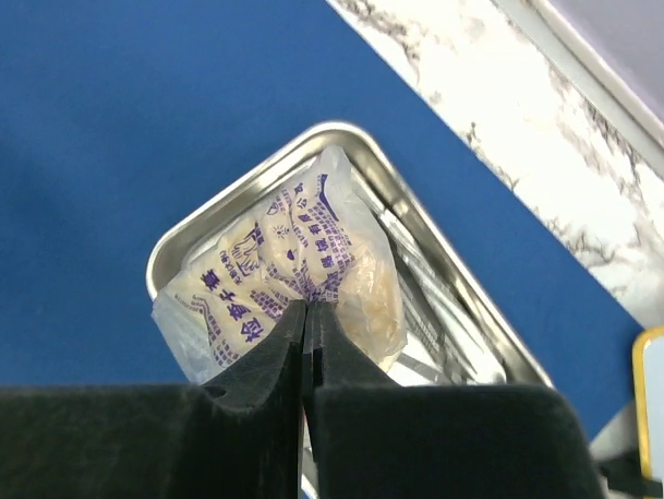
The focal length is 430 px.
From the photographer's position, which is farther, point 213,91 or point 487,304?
point 213,91

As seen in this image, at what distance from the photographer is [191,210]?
0.948 ft

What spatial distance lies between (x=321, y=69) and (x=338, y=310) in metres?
0.21

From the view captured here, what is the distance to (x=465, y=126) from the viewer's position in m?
0.31

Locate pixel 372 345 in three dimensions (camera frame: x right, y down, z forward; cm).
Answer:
(1.4, 3.4, 15.2)

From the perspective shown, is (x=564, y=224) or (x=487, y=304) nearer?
(x=487, y=304)

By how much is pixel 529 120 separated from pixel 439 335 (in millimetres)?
173

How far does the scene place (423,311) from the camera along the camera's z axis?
0.981ft

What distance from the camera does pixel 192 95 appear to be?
0.957 ft

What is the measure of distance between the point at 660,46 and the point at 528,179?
0.12 m

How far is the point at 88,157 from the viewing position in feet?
0.93

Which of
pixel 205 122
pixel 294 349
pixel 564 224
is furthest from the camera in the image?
pixel 564 224

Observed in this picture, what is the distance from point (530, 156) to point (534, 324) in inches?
4.87

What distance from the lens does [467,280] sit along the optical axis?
26.5 centimetres

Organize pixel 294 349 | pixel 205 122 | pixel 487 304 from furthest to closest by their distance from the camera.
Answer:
1. pixel 205 122
2. pixel 487 304
3. pixel 294 349

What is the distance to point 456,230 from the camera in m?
0.31

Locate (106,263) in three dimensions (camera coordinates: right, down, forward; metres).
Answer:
(-0.149, 0.009, 0.281)

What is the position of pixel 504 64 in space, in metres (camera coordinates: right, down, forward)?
(0.128, -0.136, 0.318)

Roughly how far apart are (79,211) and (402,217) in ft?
0.71

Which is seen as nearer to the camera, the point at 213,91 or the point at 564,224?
the point at 213,91

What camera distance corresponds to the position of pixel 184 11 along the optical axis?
0.962 ft

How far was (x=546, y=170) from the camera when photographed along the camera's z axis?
1.049 feet

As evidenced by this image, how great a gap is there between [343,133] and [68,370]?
0.23 m
